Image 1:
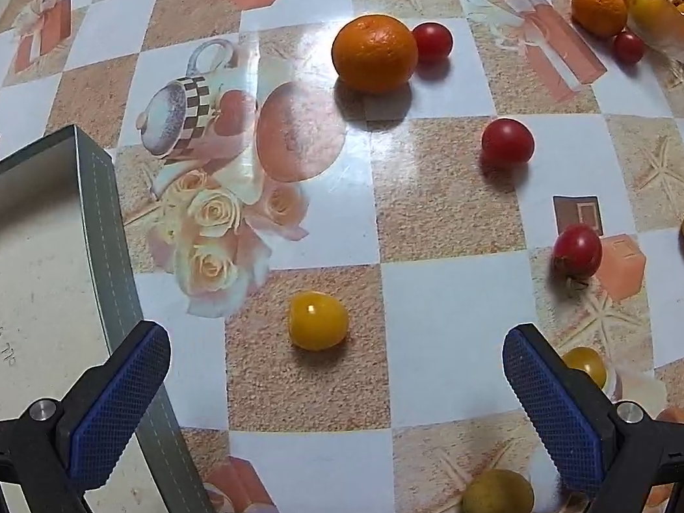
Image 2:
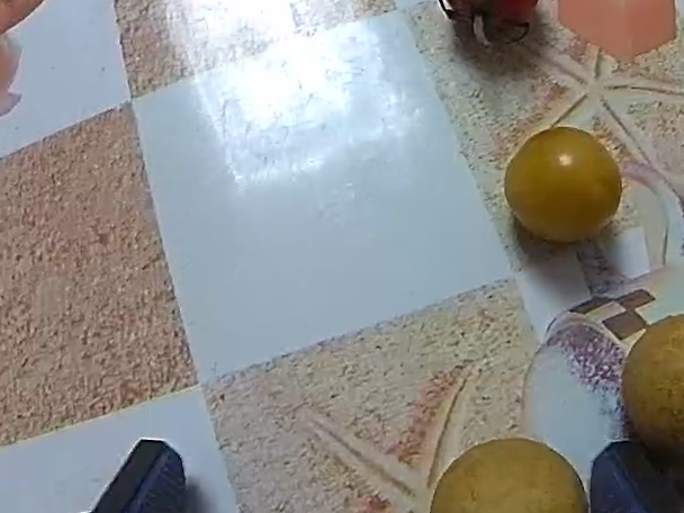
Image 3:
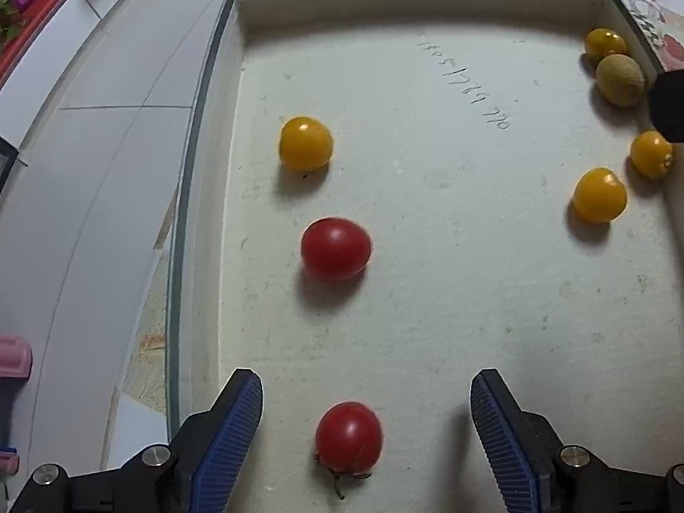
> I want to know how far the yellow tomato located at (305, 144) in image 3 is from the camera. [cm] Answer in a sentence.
It's about 14.3 cm away.
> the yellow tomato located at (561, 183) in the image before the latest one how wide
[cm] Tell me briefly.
Just about 2.1 cm.
